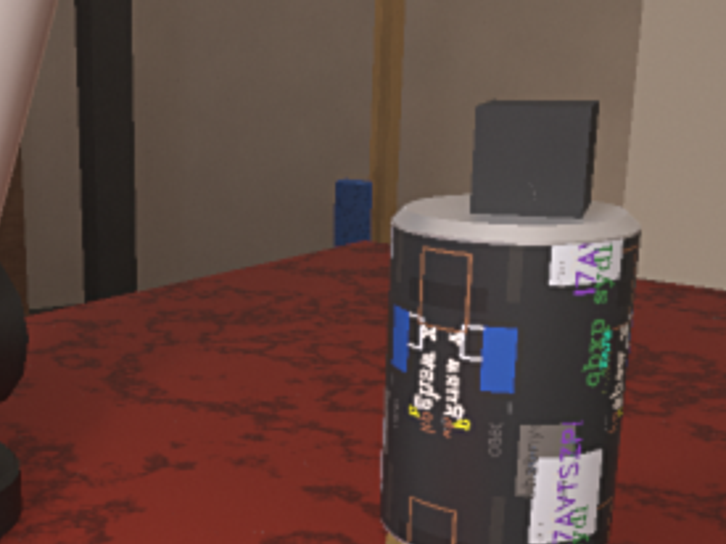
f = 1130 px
deeper of point (363, 447) and point (17, 513): point (363, 447)
the can seen at (505, 384) → the cube seen at (534, 157) length: 2.6 inches
distant one of point (233, 405), the cube seen at (534, 157): point (233, 405)
distance from camera to the can seen at (505, 384): 13.5 inches
point (611, 489) z distance from camera: 14.6 inches
point-to-point distance point (17, 513)–point (363, 447): 10.0 inches
